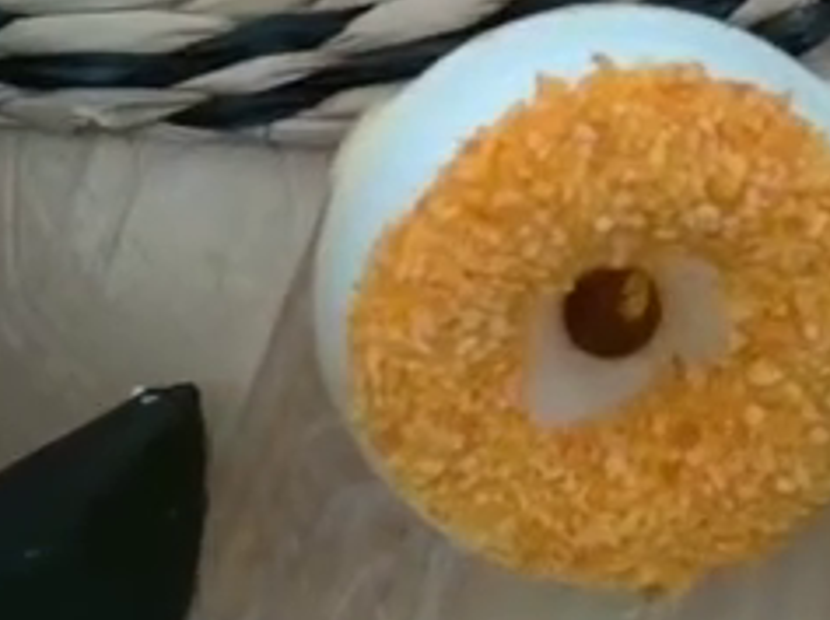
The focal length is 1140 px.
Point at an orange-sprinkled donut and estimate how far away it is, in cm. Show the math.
Pixel: (611, 327)
Opposite edges: (609, 8), (609, 583)
Apparent span = 583 − 8 = 575 px
Real span ≈ 4.8 cm
Depth = focal length × real span / apparent span = 1140 × 4.8 / 575 = 9.5 cm
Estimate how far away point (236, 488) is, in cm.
11.2
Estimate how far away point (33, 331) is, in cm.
11.2
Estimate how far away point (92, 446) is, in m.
0.088
